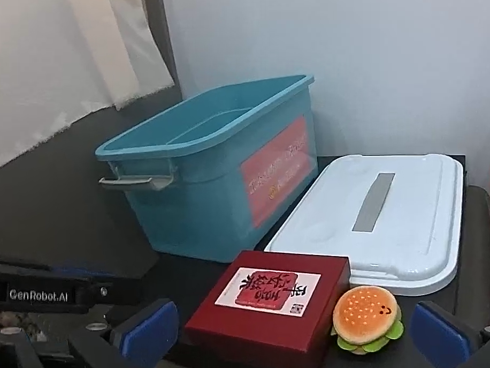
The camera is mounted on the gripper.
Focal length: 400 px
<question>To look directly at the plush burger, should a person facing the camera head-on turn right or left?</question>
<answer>Left</answer>
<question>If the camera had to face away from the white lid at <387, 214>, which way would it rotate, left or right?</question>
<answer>Left</answer>
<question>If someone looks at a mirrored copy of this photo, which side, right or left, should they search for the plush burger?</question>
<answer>Left</answer>
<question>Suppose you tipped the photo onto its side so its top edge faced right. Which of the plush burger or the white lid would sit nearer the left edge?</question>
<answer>The plush burger</answer>
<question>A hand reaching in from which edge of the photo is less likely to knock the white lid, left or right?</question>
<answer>Left</answer>
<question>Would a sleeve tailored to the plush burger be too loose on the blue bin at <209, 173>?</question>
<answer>No</answer>
